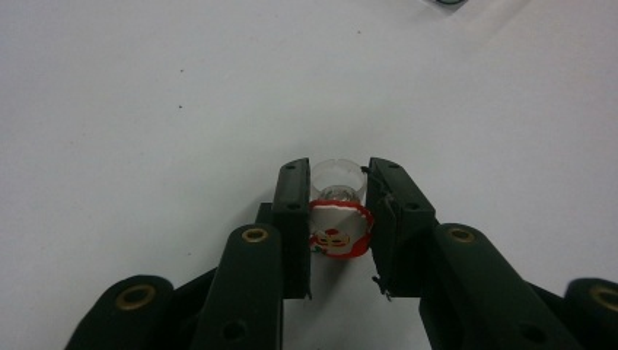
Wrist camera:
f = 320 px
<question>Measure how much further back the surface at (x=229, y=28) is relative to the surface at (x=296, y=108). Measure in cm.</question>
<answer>2.4 cm.</answer>
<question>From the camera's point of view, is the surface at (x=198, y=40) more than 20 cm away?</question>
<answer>No.</answer>
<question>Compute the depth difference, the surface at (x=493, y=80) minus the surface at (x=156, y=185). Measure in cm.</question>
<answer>2.0 cm.</answer>
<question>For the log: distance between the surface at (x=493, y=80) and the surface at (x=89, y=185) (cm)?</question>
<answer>18.5 cm.</answer>
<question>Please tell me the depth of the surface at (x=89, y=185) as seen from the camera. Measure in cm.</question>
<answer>12.9 cm.</answer>
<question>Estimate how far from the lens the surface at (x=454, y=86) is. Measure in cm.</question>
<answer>14.7 cm.</answer>
